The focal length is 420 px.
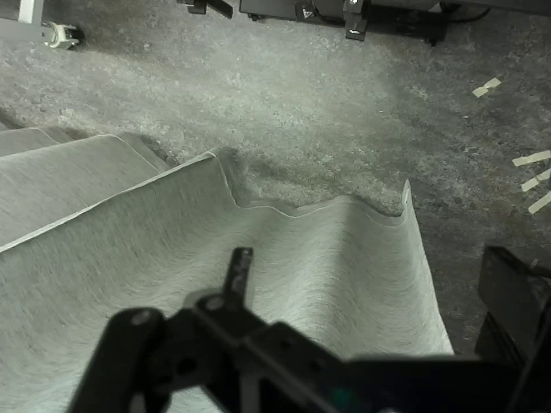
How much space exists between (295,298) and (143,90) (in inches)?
48.04

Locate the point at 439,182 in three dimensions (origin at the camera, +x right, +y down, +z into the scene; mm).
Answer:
(570, -85, 1449)

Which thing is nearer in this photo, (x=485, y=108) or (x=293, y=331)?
(x=293, y=331)

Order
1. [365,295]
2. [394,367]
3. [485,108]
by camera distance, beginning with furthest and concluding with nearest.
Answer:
1. [485,108]
2. [365,295]
3. [394,367]

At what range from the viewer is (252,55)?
1482 millimetres

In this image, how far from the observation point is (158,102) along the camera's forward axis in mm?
1609

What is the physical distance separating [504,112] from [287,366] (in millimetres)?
1506

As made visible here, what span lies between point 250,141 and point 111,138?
1.572ft

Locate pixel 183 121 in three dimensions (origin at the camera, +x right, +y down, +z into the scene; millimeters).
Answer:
(-349, -322, 1606)

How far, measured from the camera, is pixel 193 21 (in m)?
1.498

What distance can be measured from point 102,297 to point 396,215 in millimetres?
1093

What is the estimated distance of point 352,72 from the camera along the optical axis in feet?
4.671

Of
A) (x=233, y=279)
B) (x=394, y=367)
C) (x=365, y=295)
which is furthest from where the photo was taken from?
(x=365, y=295)

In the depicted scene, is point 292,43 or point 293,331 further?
point 292,43

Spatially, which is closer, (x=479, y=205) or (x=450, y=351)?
(x=450, y=351)

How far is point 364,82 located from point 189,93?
0.638 m

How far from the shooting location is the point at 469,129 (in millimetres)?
1386

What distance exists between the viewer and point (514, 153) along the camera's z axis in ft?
4.515

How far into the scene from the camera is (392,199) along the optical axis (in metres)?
1.500

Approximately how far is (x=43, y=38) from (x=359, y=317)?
1460mm

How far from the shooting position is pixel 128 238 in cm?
82.6

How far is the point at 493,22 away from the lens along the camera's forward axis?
50.93 inches

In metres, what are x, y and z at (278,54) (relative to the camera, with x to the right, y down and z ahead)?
(0.009, -0.528, 1.463)
